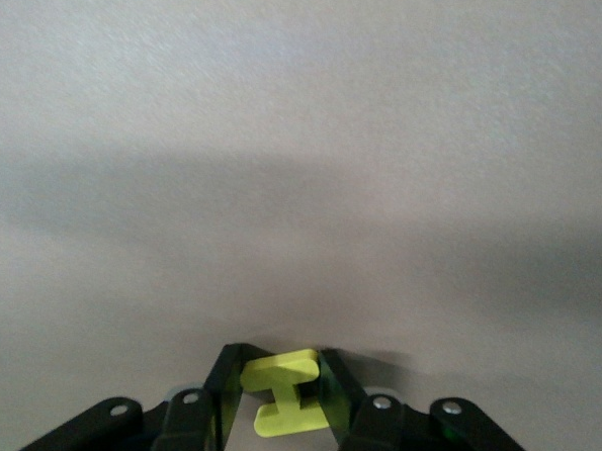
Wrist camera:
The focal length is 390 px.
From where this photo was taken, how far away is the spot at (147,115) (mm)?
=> 143 millimetres
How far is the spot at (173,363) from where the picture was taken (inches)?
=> 6.3 inches
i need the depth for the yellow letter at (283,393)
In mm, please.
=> 141 millimetres
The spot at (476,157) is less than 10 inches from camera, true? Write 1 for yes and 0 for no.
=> 1
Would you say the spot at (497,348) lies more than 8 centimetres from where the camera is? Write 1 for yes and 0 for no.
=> 1
